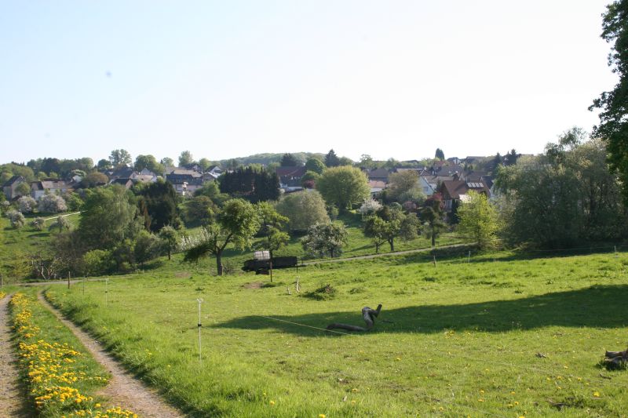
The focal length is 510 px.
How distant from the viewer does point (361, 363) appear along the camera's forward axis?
1479cm

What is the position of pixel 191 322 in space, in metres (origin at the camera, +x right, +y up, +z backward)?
(-5.51, -5.13, -23.02)

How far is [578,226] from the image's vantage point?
2133 inches

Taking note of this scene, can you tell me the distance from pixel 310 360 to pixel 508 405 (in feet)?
20.4

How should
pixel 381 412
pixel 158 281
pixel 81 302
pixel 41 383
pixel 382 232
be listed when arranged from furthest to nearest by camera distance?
pixel 382 232 > pixel 158 281 > pixel 81 302 > pixel 41 383 > pixel 381 412

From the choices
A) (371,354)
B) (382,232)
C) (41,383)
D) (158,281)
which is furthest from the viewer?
(382,232)

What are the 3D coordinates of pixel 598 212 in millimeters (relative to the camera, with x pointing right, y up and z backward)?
(31696, -437, -56844)

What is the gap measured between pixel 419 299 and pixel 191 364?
59.4 ft

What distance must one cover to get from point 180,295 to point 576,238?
41.7 m

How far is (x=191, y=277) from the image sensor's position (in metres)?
49.4

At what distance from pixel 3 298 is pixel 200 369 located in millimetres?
31479

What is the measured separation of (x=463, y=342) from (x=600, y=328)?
5.46 meters

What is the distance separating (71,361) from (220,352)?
4288 mm

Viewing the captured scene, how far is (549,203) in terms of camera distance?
54750 millimetres

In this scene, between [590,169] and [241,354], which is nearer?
[241,354]

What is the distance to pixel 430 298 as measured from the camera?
28953mm

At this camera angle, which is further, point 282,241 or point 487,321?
point 282,241

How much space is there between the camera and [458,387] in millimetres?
11945

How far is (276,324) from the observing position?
22.2 metres

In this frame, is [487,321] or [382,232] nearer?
[487,321]

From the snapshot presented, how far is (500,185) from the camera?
69.7m

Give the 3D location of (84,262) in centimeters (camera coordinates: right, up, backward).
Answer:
(-3223, -749, -7162)

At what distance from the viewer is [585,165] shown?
57688 millimetres
